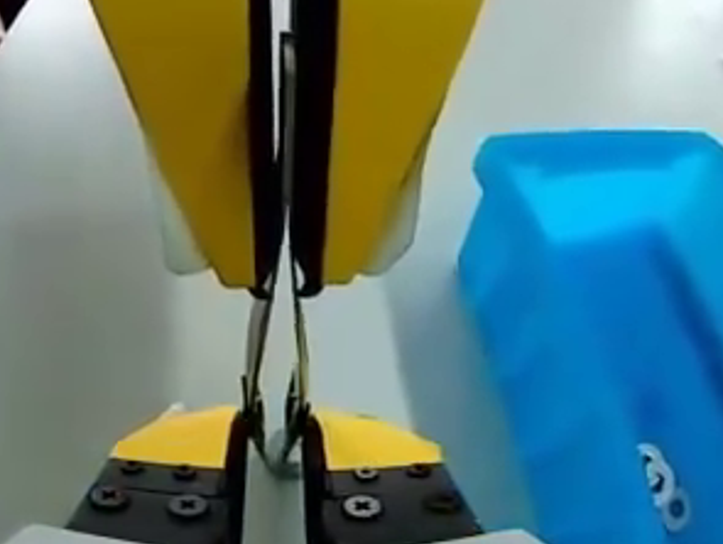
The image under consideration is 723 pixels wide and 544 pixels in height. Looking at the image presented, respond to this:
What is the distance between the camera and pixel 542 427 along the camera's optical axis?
133 mm

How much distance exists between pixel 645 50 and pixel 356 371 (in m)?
0.340

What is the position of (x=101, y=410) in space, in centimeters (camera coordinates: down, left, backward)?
(4.4, 7.4, -13.6)

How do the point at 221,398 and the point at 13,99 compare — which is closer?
the point at 221,398

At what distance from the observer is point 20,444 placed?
123mm

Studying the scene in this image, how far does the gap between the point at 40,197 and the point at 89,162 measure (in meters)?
0.027

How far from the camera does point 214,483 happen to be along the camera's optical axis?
0.078 metres

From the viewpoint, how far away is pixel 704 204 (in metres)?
0.181

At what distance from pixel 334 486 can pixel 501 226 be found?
3.60 inches

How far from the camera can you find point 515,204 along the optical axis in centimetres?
13.6

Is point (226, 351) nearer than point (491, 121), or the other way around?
point (226, 351)

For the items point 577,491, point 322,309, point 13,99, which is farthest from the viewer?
point 13,99

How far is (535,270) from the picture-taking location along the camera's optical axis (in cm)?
13.1

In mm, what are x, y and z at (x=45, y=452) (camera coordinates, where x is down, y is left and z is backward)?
(57, 88, -124)

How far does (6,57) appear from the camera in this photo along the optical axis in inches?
9.12

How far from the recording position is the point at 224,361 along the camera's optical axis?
0.153 m

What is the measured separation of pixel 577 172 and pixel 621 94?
0.542 feet

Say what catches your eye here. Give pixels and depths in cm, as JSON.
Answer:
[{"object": "blue container", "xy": [716, 290], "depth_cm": 17.8}]
